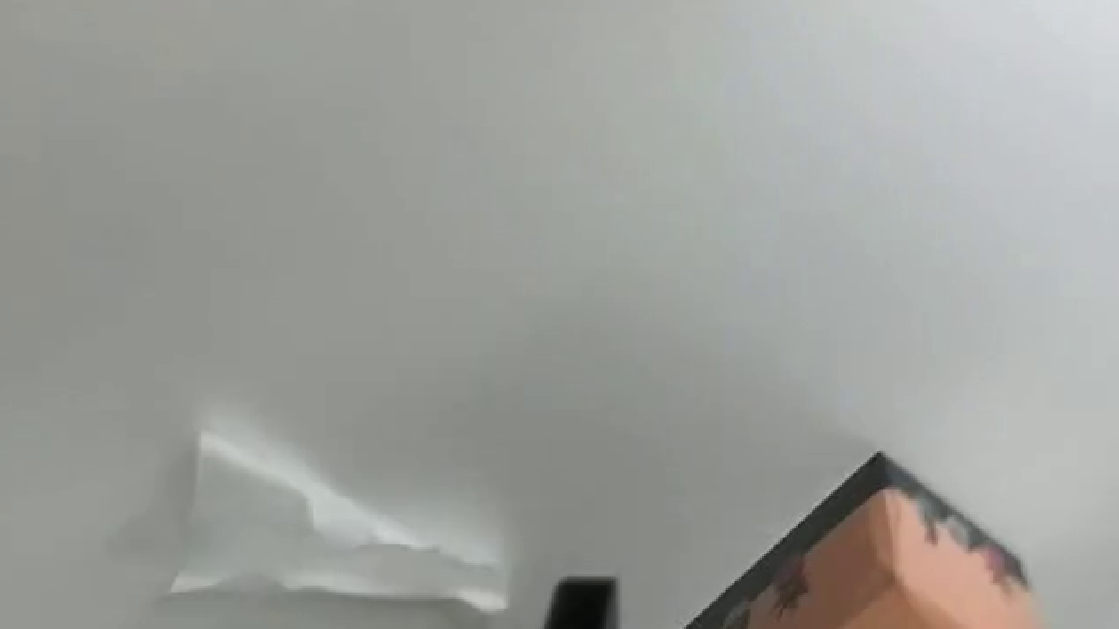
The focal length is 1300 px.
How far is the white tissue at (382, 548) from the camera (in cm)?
73.3
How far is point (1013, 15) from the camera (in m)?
0.608
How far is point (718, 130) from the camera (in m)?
0.637
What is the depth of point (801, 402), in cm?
71.9
